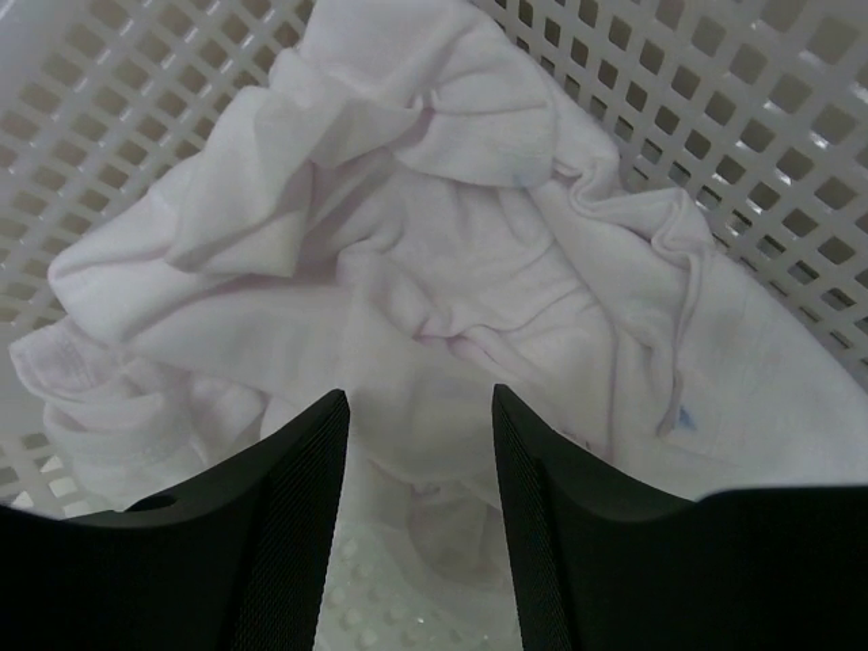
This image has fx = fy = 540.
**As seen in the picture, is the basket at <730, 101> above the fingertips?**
yes

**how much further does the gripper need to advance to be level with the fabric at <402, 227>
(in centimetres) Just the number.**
6.4

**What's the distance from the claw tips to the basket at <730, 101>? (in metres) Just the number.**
0.111

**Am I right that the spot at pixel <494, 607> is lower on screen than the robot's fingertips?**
yes

